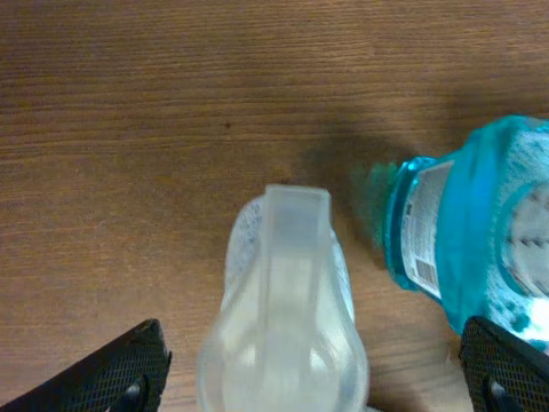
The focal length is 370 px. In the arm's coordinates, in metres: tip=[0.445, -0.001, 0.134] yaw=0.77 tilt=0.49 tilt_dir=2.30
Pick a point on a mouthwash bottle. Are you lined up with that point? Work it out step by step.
Mouthwash bottle: at (526, 239)
Where the gripper would land: (311, 267)
Gap right in the image: about 0.052 m
Gap up in the image: about 0.026 m
Image right, in the arm's axes = (cos(yaw), sin(yaw)) = (cos(0.77), sin(0.77)) = (0.718, 0.696)
Image up, in the arm's axes = (-sin(yaw), cos(yaw)) = (-0.696, 0.718)
Move = gap right * image right + gap up * image up = 0.052 * (0.718, 0.696) + 0.026 * (-0.696, 0.718) = (0.019, 0.055) m
Target = tip + move = (0.445, -0.001) + (0.019, 0.055) = (0.464, 0.054) m
Length of the move = sqrt(0.019^2 + 0.055^2) = 0.058 m
Lined up (within 0.02 m)? 0.058 >= 0.02, so no
